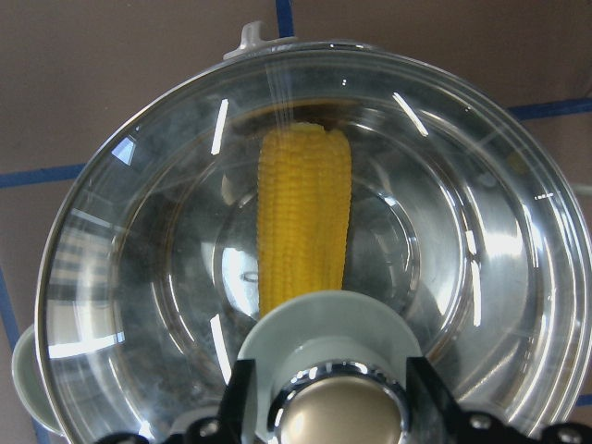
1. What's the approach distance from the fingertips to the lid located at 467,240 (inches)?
4.1 inches
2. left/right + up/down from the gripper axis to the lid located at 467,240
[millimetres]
90 millimetres right; 38 millimetres up
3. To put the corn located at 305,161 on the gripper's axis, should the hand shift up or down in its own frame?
up
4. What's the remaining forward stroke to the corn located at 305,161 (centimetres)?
6.3 centimetres
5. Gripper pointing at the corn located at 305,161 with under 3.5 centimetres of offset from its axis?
no
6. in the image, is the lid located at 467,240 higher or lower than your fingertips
higher
